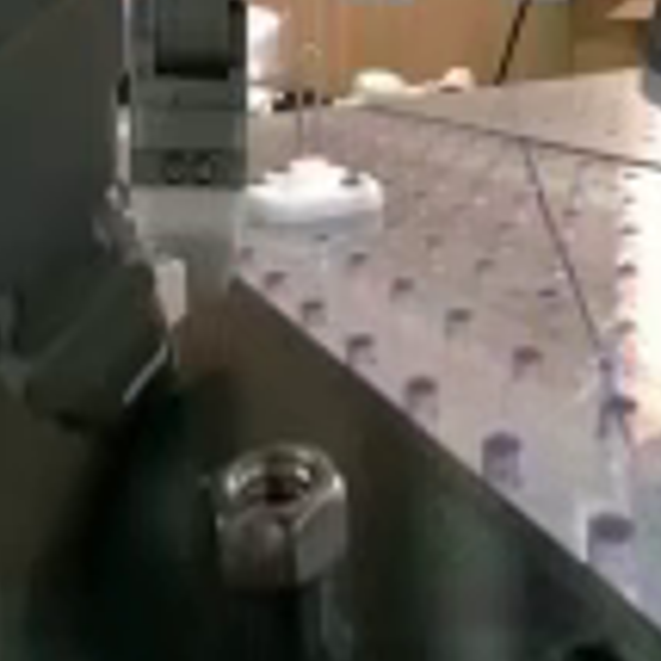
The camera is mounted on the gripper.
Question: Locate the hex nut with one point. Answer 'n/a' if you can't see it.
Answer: (281, 515)

